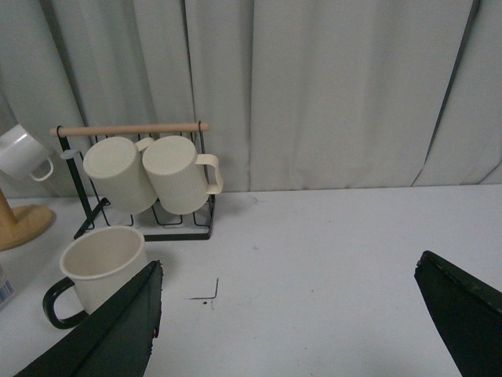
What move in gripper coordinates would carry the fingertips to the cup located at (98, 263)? left 212 mm, down 219 mm, forward 234 mm
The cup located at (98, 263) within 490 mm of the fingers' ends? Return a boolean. true
